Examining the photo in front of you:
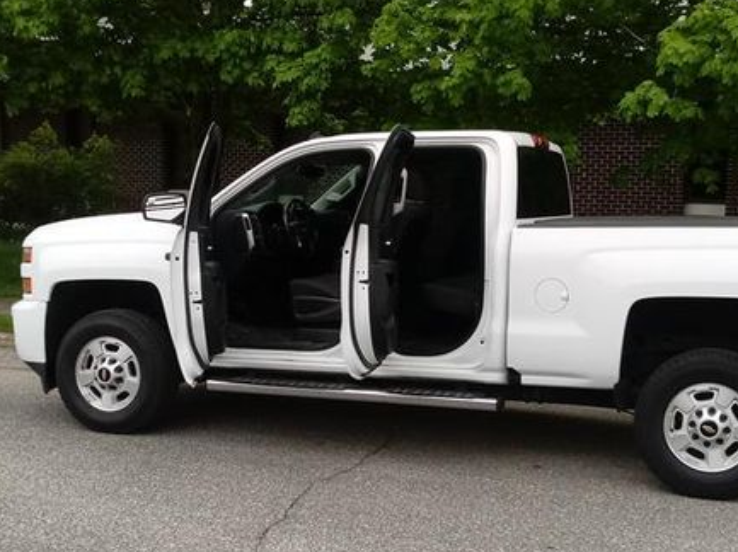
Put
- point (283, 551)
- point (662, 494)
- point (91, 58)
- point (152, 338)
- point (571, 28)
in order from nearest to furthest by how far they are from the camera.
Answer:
point (283, 551) → point (662, 494) → point (152, 338) → point (571, 28) → point (91, 58)

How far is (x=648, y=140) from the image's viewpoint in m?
16.9

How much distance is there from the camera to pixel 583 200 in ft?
61.3

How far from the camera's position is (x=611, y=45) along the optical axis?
10.1 metres

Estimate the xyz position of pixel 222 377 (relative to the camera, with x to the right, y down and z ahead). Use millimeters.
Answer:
(-895, 623, 6666)

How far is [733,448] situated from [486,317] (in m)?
1.53

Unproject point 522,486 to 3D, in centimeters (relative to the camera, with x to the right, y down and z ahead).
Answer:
(84, 115, 585)

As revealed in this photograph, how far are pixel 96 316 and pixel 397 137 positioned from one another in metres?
2.39

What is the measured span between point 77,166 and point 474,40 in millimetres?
11604

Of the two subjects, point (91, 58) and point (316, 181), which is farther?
point (91, 58)

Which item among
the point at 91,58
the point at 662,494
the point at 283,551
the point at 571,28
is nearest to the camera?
the point at 283,551

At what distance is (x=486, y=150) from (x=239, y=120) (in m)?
7.67

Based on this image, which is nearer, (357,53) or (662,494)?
(662,494)

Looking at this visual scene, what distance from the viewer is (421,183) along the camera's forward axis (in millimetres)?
6838

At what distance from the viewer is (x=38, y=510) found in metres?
5.37

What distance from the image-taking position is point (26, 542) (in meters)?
4.86

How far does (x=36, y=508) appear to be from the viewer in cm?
540

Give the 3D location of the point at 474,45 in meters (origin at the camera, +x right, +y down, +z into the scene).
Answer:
(0.92, -2.00, 9.38)

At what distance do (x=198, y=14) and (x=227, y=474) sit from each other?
7.28m

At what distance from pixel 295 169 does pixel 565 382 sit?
7.34ft

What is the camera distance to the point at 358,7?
11052 mm

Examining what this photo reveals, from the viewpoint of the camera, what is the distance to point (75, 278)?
7006mm

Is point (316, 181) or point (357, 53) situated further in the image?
point (357, 53)
